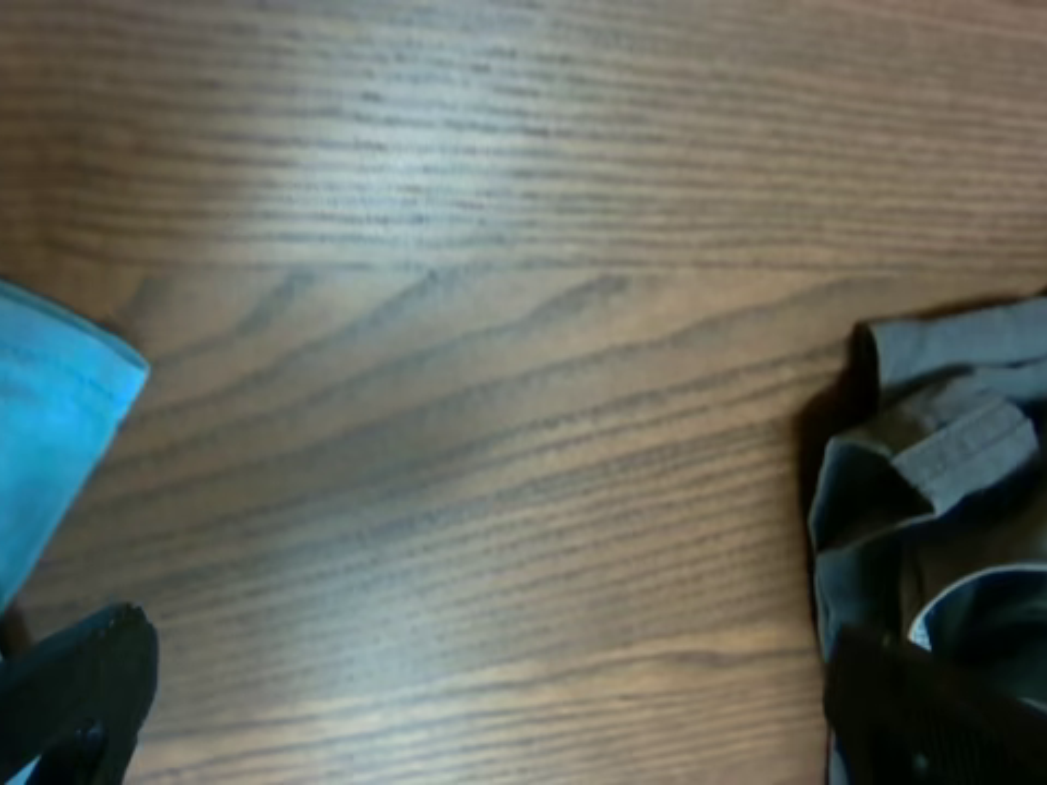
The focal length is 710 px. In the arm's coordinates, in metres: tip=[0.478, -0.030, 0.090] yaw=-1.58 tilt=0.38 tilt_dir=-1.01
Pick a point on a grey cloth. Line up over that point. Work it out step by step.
Grey cloth: pixel (1000, 511)
Where the gripper would land: (374, 433)
Offset right in the image: about 0.179 m
Offset up in the image: about -0.028 m
Image right, in the arm's axes = (cos(yaw), sin(yaw)) = (cos(-1.58), sin(-1.58)) = (-0.009, -1.000)
Image up, in the arm's axes = (-sin(yaw), cos(yaw)) = (1.000, -0.009)
Move = offset right * image right + offset up * image up = 0.179 * (-0.009, -1.000) + (-0.028) * (1.000, -0.009) = (-0.030, -0.179) m
New position = tip + move = (0.478, -0.030) + (-0.030, -0.179) = (0.448, -0.209) m
Length of the move = sqrt((-0.030)^2 + (-0.179)^2) = 0.181 m
Already lined up (within 0.02 m)? 0.181 >= 0.02, so no
